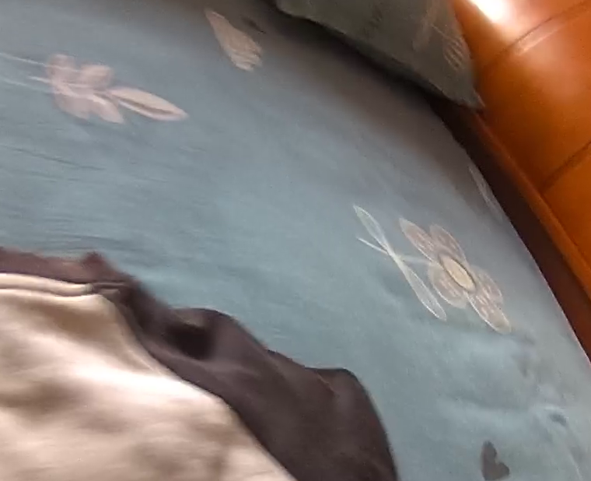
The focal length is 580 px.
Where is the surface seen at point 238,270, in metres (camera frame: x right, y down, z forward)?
(-0.037, 0.019, 0.377)

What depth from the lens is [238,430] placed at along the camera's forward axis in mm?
227

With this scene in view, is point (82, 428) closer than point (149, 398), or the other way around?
point (82, 428)

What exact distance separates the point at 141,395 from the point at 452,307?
41.3cm

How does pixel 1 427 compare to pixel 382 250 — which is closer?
pixel 1 427

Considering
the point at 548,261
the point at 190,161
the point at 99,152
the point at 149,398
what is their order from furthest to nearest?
the point at 548,261
the point at 190,161
the point at 99,152
the point at 149,398

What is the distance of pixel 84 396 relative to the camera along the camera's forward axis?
7.65 inches

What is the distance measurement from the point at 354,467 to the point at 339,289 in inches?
7.11

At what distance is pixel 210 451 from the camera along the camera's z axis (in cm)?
20.9

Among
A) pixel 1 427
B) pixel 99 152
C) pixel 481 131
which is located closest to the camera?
pixel 1 427

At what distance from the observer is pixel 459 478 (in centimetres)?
37.9

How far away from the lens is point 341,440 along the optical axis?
0.285 metres

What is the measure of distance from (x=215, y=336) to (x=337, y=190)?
0.305 metres

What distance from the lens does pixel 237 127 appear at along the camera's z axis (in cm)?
51.4

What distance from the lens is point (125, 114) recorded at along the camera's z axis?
1.377ft

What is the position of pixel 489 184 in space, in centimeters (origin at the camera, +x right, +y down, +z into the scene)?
(33.6, -10.7, 98.0)

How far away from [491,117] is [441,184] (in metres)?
0.305

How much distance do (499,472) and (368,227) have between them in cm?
25.2

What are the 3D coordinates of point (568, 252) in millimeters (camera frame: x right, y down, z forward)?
(429, 3, 852)

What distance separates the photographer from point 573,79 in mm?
932

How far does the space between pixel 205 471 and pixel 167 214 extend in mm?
205

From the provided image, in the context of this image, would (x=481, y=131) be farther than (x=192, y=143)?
Yes

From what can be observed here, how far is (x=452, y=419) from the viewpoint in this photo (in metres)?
0.423
